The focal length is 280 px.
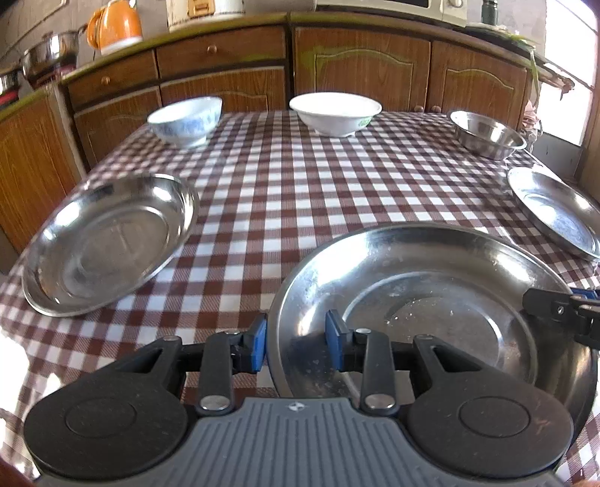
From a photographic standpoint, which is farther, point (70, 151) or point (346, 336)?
point (70, 151)

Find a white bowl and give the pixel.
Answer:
[335, 112]

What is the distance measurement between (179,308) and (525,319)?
25.7cm

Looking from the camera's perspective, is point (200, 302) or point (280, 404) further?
point (200, 302)

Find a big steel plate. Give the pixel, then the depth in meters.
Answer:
[431, 292], 0.184 meters

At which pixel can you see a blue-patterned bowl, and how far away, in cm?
(186,120), 35.0 cm

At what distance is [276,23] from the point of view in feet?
1.726

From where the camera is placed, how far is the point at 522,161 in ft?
1.302

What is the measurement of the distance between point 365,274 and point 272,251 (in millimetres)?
83

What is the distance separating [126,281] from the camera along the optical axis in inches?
8.36

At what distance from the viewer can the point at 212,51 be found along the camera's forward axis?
0.569 m

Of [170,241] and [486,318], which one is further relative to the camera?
[170,241]

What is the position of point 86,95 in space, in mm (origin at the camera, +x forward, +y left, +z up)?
(595, 685, 518)

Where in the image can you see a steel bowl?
(487, 135)

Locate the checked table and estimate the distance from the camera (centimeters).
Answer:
(300, 180), 31.9 centimeters

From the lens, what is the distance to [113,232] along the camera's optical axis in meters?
0.261

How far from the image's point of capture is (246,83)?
0.645 meters

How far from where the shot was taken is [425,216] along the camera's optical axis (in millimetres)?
263

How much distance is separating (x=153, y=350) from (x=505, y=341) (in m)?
0.206

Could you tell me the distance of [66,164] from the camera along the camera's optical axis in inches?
27.49

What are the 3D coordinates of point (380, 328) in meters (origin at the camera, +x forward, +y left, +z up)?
(0.168, -0.052, -0.047)

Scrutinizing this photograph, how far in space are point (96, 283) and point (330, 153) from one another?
33.3cm
